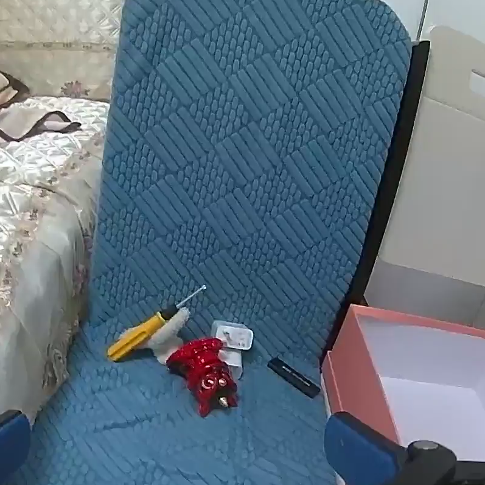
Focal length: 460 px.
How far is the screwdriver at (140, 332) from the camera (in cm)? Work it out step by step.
Real size ≈ 14.1 cm
Edges: (107, 355), (190, 299)
Size in the image = √((190 − 107)² + (355 − 299)²) = 100 px
Depth = focal length × real size / size in the image = 460 × 14.1 / 100 = 64.9 cm
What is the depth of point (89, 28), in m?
1.051
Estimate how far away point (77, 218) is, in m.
0.651
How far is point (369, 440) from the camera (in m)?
0.108
